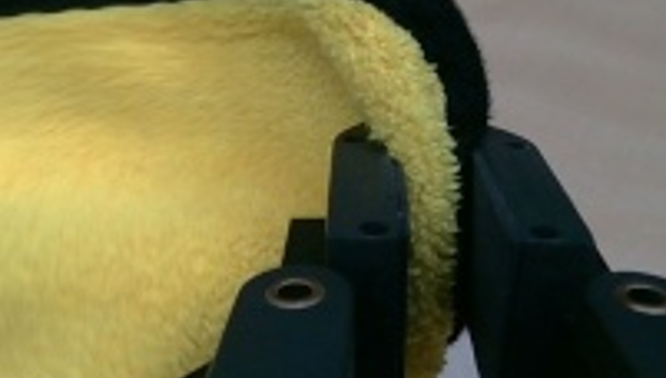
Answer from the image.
Pixel (x=157, y=177) is at a depth of 11.2 cm.
Between pixel (x=432, y=243) and pixel (x=627, y=233), the one lying at greater depth is pixel (x=627, y=233).
In camera coordinates, pixel (x=180, y=150) has a depth of 11.3 cm.
